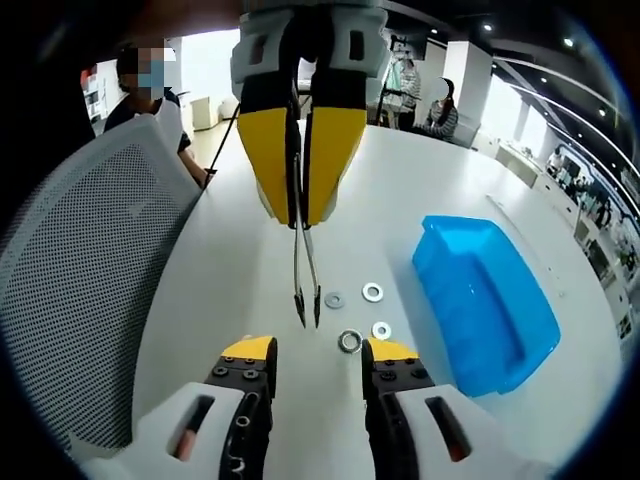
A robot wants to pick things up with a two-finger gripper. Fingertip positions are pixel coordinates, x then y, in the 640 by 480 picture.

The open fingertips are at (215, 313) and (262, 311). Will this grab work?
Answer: No

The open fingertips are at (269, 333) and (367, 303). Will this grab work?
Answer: No

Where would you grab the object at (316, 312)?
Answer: [[259, 286], [348, 267]]

